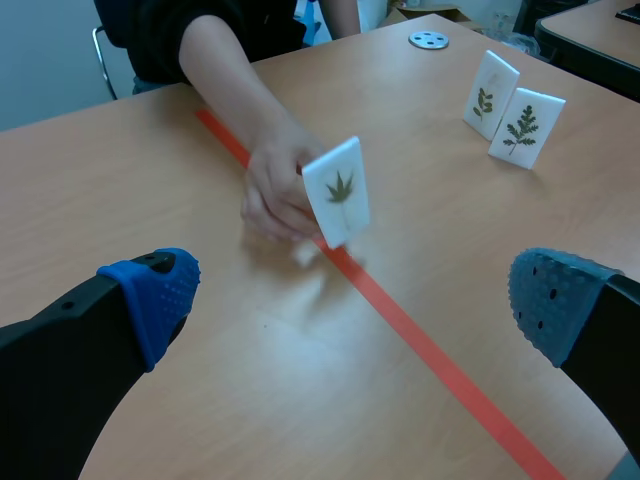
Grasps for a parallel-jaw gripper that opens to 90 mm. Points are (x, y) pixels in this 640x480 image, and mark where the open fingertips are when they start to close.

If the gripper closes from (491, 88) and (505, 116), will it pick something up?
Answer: No

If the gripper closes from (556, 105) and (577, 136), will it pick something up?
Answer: No

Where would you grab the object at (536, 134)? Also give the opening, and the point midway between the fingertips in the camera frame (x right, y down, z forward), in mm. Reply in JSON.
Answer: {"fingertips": [[503, 107], [557, 128]], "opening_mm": 66, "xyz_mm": [244, -154, 462]}

